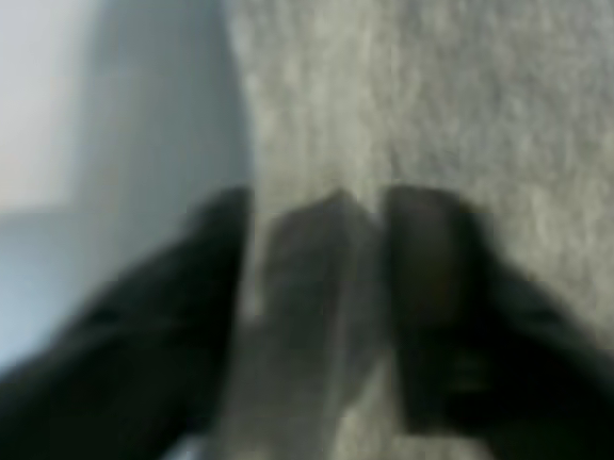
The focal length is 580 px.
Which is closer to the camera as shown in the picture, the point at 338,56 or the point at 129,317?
the point at 129,317

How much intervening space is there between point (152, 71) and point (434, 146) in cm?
6.4

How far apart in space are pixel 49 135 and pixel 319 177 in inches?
2.40

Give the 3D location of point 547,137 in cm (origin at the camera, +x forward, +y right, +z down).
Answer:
(12.8, 5.4, -2.1)

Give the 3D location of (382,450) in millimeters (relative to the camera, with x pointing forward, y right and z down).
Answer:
(111, 15, 43)

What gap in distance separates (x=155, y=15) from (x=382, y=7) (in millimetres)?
51

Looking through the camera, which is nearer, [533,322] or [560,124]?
[533,322]

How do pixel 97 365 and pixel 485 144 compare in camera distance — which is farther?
pixel 485 144

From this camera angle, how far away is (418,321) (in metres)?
0.083

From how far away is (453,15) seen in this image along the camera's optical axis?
0.132m

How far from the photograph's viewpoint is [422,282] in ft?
0.280

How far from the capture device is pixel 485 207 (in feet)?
0.408

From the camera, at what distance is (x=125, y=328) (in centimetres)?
7.1

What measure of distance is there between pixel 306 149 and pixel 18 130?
0.065 meters

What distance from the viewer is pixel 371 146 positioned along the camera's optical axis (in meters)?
0.123

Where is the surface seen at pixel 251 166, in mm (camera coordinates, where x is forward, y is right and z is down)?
(124, -12, -13)

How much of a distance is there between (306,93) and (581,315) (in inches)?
2.96

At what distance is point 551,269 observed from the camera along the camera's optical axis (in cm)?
12.3

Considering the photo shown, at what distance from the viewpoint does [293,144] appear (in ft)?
0.381

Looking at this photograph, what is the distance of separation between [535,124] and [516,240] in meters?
0.027

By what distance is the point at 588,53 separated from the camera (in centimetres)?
13.3
